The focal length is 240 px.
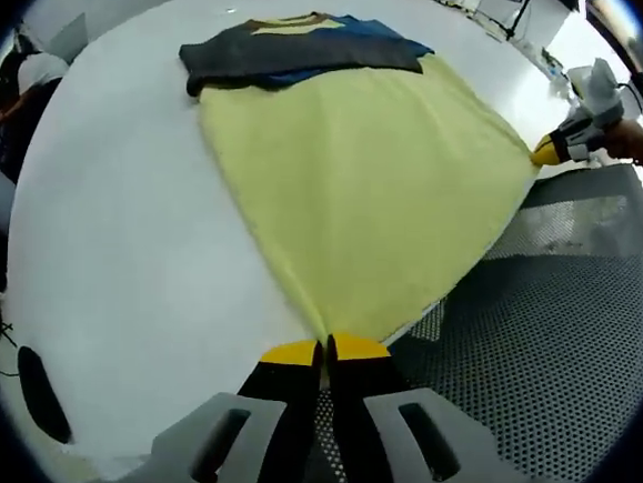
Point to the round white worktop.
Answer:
[116, 253]

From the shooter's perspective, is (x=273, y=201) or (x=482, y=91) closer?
(x=273, y=201)

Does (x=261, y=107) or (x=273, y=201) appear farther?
(x=261, y=107)

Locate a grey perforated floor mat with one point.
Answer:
(560, 343)

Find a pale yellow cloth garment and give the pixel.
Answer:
[371, 187]

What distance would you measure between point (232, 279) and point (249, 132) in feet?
0.36

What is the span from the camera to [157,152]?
147mm

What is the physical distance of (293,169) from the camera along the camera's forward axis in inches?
6.04

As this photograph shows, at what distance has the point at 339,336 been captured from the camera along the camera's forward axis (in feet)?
0.35

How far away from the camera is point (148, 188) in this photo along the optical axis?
137 millimetres

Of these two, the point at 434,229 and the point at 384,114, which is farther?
the point at 384,114

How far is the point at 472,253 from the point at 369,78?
199mm

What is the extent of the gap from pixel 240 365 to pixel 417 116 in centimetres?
24.7

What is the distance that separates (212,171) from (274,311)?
10.3cm

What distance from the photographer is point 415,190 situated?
0.536 feet

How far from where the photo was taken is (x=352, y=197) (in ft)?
0.50

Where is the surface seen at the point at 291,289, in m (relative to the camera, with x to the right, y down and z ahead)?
(-0.017, 0.027, 0.130)

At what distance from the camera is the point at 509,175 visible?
0.19 meters

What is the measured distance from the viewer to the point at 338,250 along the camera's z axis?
0.14 meters

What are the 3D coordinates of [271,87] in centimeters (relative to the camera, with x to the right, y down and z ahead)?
(-4.6, -14.0, 17.8)
